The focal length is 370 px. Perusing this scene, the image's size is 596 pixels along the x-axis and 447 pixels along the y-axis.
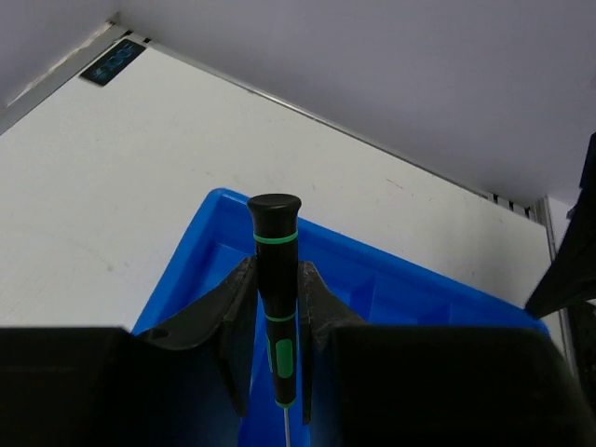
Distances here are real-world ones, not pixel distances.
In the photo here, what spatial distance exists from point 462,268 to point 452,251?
0.082 ft

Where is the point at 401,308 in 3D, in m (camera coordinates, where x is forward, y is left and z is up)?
(0.393, -0.119, -0.088)

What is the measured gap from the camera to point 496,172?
1.954ft

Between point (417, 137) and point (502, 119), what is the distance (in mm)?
120

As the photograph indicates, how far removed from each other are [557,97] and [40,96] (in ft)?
2.166

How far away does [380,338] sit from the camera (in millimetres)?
36

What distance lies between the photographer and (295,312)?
0.494ft

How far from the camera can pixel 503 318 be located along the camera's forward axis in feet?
1.168

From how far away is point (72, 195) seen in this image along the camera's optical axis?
0.372 meters

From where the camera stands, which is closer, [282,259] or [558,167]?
[282,259]

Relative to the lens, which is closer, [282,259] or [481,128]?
[282,259]

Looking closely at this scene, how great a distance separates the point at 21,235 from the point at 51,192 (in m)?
0.053

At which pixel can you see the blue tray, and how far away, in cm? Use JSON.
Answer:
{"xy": [391, 279], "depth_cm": 35.5}

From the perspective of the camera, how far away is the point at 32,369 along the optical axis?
0.105ft

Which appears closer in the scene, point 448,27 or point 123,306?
point 123,306

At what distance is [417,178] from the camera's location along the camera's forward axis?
537 millimetres

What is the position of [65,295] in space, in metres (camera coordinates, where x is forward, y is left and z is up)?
(0.320, 0.199, -0.061)

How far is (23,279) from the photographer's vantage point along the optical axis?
1.041 ft
